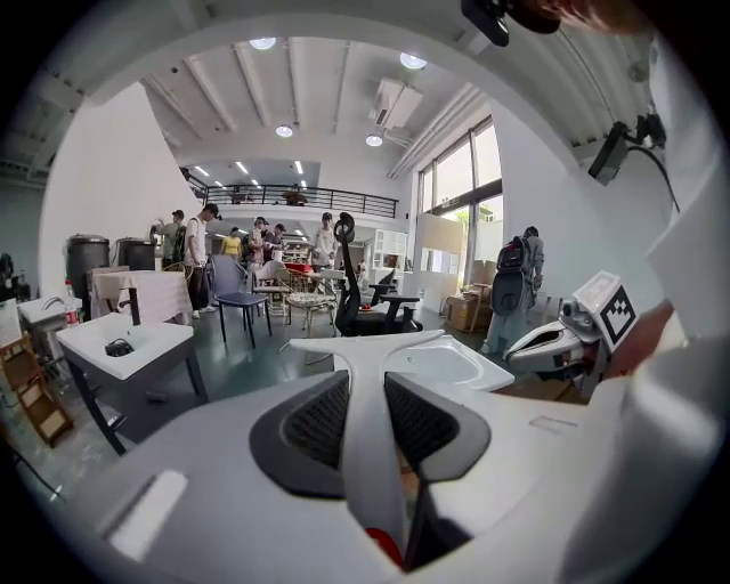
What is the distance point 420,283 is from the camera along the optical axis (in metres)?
3.257

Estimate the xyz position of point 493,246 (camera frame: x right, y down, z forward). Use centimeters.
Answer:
(253.6, -84.9, 286.5)

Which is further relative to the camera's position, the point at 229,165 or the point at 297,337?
the point at 229,165

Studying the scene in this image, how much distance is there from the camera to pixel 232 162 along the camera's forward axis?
15.331 feet

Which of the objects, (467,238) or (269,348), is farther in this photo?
(467,238)

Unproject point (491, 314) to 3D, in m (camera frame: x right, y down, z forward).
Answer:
(1.994, 0.383, 2.335)

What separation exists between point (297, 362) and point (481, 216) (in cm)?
421.1

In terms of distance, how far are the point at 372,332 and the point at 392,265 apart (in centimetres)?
432.8

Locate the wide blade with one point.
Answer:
(371, 347)

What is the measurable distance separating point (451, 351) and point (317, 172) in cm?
740.6

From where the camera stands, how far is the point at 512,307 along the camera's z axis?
1252 mm

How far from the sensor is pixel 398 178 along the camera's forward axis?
6103 millimetres

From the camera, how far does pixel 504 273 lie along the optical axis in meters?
1.361

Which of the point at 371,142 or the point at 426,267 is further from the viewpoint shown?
the point at 371,142

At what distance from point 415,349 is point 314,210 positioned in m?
6.272

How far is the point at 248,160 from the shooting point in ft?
15.463

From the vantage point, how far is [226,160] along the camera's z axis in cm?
437.2

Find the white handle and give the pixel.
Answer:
[368, 451]

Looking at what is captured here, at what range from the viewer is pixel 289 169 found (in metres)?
5.576
